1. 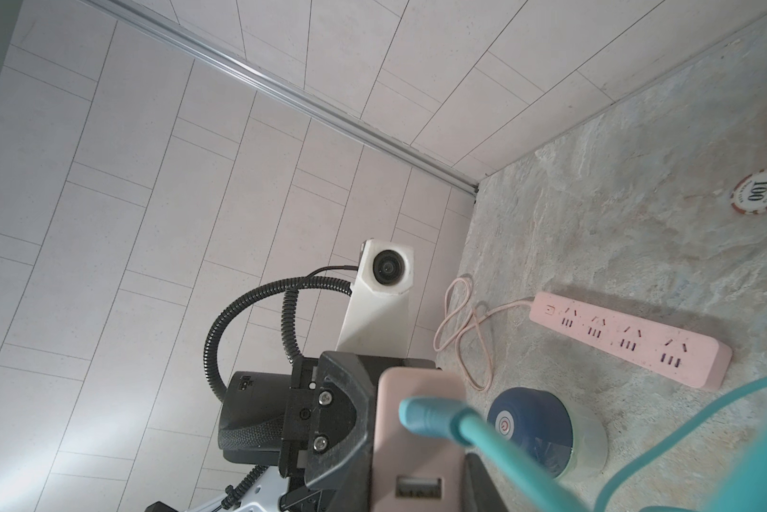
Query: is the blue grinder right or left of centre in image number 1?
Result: Right
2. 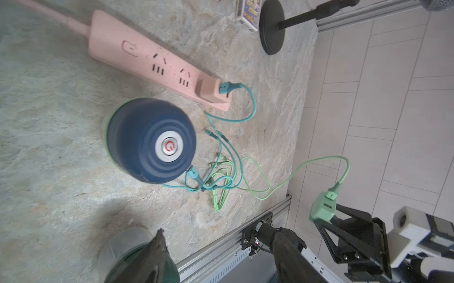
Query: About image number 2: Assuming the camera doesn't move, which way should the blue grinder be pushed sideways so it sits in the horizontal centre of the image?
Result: Right
